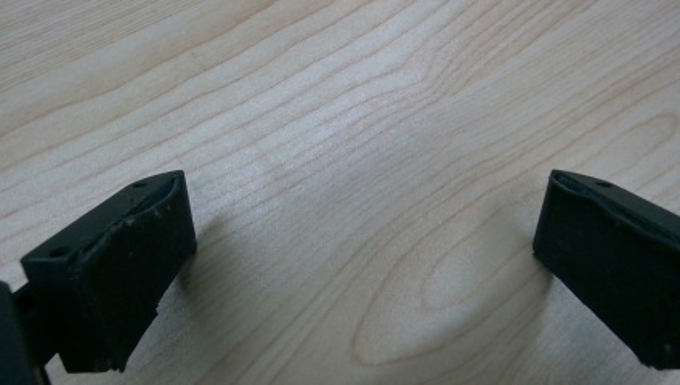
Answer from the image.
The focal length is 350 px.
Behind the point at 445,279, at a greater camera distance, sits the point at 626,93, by 23 mm.
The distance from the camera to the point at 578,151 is 106 mm.
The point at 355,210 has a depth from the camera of 98 mm.
